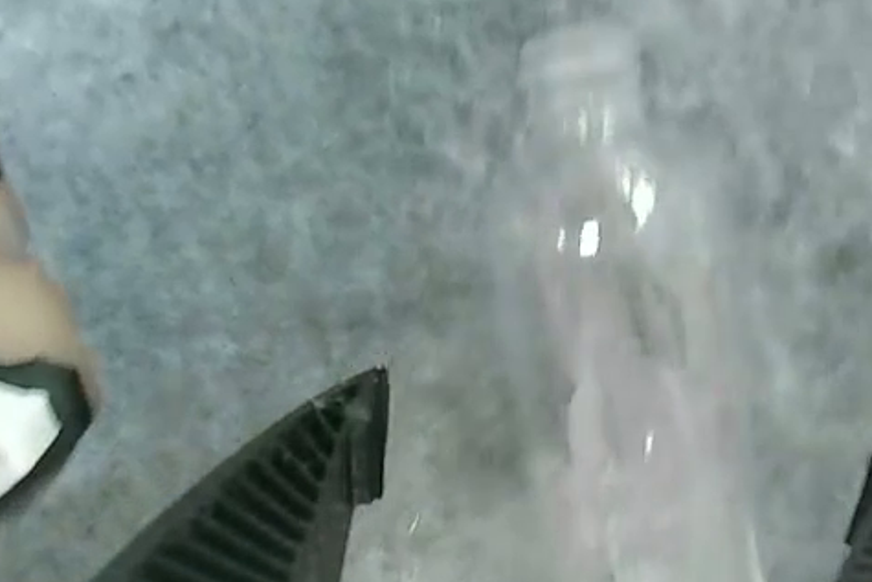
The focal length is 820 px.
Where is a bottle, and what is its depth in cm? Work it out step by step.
Position in the image: (632, 412)
Endpoints: (511, 369), (722, 328)
Apparent size = sqrt((722 - 511)^2 + (369 - 328)^2) = 215 px
True size: about 4.6 cm
Distance from the camera = focal length * true size / apparent size = 820 * 4.6 / 215 = 17.5 cm
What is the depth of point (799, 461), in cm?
18.6
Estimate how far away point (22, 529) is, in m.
0.185
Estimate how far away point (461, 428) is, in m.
0.180
